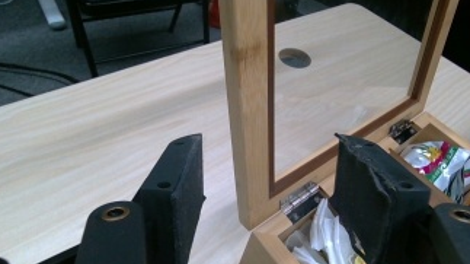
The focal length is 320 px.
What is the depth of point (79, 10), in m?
0.937
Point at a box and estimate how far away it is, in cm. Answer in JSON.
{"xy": [352, 53], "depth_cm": 21.3}
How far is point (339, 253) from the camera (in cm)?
20.7
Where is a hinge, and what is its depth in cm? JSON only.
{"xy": [301, 202], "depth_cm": 23.1}
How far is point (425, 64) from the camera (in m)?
0.280
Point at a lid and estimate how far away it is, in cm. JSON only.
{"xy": [331, 69], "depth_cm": 20.4}
